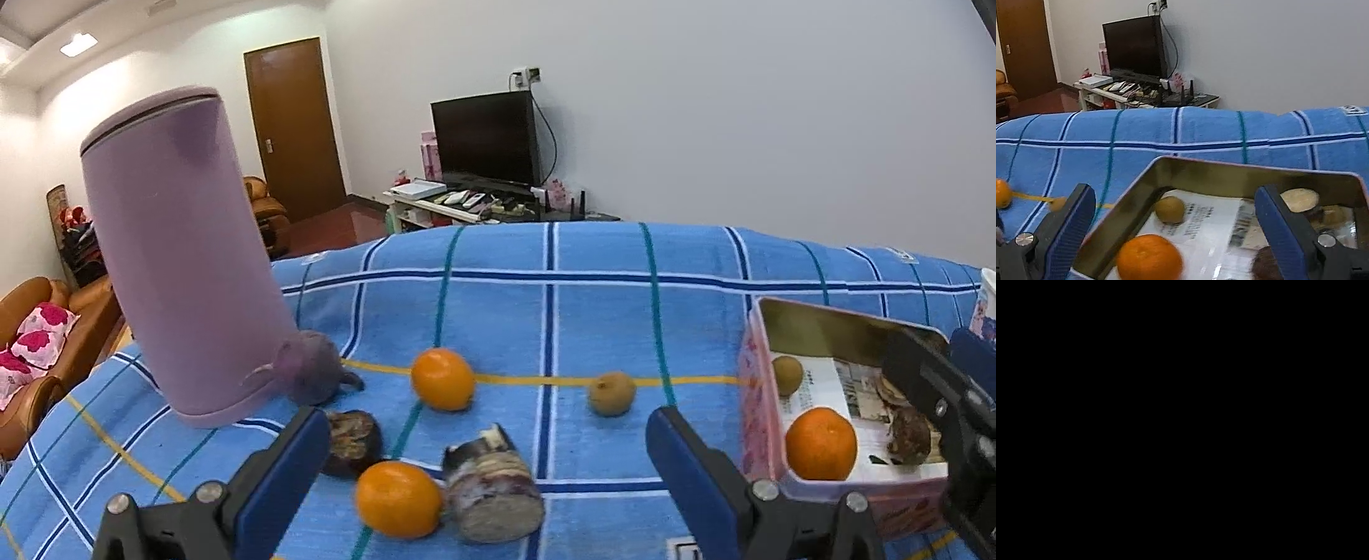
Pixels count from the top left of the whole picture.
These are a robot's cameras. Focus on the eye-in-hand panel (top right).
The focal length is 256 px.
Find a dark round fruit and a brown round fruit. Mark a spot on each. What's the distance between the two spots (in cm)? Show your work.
Dark round fruit: pixel (1270, 269), depth ~ 13.9 cm
Brown round fruit: pixel (1169, 208), depth ~ 21.9 cm
Difference across the image ~ 7.1 cm
Depth difference = 21.9 - 13.9 = 8.0 cm
Straight-line distance = sqrt(difference across the image**2 + depth difference**2) = sqrt(7.1**2 + 8.0**2) = 10.7 cm
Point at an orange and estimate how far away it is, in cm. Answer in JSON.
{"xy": [1149, 263], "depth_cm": 14.9}
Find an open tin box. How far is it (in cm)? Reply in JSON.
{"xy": [1253, 170], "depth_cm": 22.2}
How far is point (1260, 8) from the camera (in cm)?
119.6
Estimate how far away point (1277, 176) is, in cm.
21.5
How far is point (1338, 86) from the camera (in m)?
1.02
